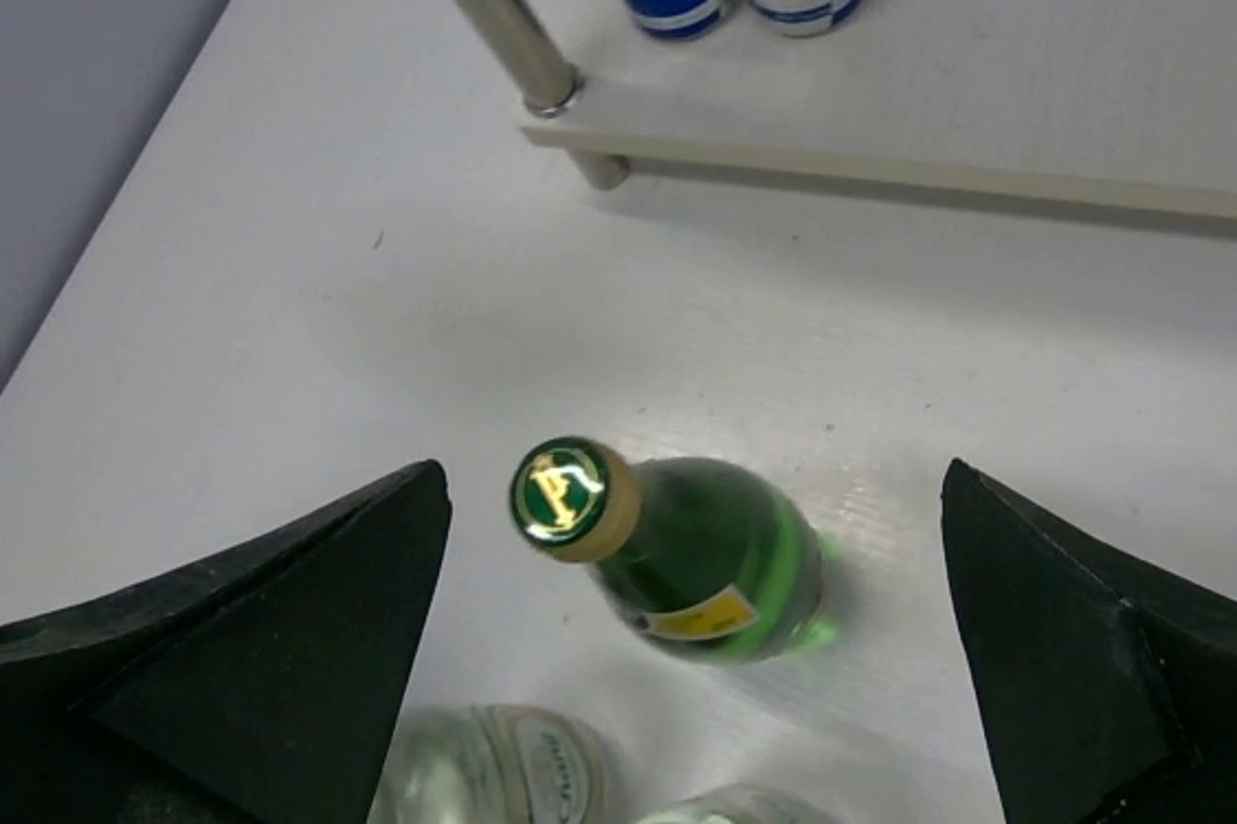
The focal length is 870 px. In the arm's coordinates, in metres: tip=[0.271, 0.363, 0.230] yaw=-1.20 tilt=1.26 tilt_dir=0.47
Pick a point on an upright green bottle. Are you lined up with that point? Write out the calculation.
Upright green bottle: pixel (715, 561)
Going straight down, the gripper lands at: (875, 612)
Error right in the picture ≈ -0.026 m
Error up in the picture ≈ 0.003 m
Picture right, in the arm's axes = (cos(yaw), sin(yaw)) = (cos(-1.20), sin(-1.20)) = (0.362, -0.932)
Picture up, in the arm's axes = (-sin(yaw), cos(yaw)) = (0.932, 0.362)
Move = error right × picture right + error up × picture up = -0.026 × (0.362, -0.932) + 0.003 × (0.932, 0.362) = (-0.007, 0.025) m
Goal = tip + move = (0.271, 0.363) + (-0.007, 0.025) = (0.264, 0.388) m
Distance to move = √((-0.007)² + 0.025²) = 0.026 m
Lined up (within 0.02 m)? 0.026 ≥ 0.02, so no
